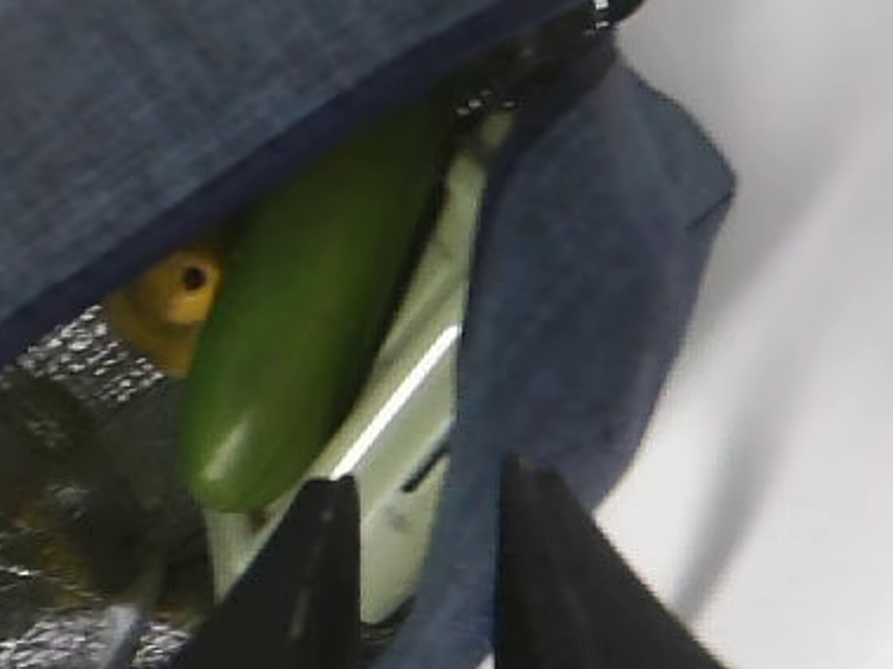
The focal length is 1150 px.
* **forward distance from the gripper tips along the tool axis to the cucumber at <302, 323> (cm):** 13.4
* **lateral correction for the cucumber at <302, 323>:** left
